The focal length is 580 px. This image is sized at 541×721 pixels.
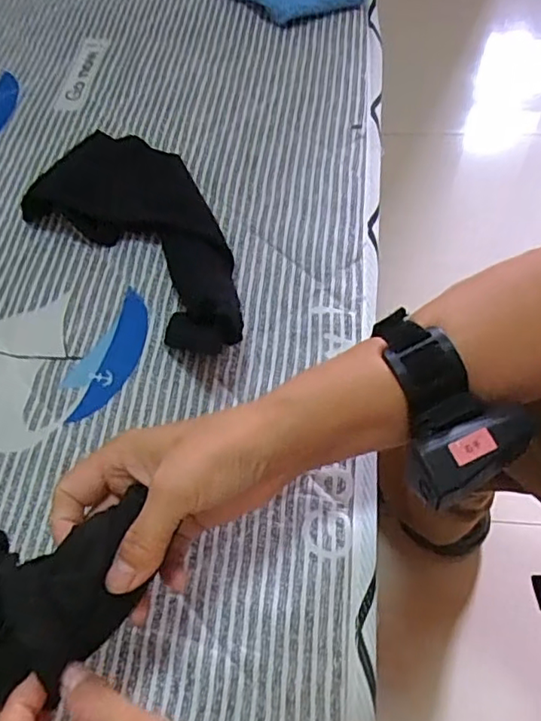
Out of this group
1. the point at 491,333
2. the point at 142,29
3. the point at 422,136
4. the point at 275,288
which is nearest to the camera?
the point at 491,333

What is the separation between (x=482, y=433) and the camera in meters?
0.298

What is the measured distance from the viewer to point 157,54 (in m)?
0.645

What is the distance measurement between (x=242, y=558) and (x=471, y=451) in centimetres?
15.6

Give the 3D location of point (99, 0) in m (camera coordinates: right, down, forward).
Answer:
(-0.208, -0.437, 0.711)

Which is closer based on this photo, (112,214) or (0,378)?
(0,378)

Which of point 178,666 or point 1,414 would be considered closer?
point 178,666

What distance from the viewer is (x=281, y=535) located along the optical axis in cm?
36.4

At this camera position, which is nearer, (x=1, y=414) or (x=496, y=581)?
(x=1, y=414)

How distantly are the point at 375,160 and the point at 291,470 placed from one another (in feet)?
1.155

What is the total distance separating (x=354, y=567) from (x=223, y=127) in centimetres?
42.3

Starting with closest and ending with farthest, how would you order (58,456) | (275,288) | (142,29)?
(58,456)
(275,288)
(142,29)

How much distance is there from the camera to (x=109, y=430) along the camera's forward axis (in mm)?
411

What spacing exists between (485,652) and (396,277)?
3.105ft

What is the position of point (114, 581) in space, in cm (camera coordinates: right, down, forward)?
(-7.0, 10.0, 26.3)

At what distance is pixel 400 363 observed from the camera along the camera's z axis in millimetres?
306

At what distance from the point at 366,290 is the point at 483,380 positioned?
0.162 metres

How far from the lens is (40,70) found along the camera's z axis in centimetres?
64.7

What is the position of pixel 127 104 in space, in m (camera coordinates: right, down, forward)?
(-0.146, -0.263, 0.600)

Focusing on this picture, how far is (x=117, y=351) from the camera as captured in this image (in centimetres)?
44.1

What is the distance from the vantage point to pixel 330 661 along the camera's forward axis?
32.7 centimetres

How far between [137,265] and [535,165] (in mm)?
1110

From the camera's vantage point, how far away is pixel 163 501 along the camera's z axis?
26.3cm
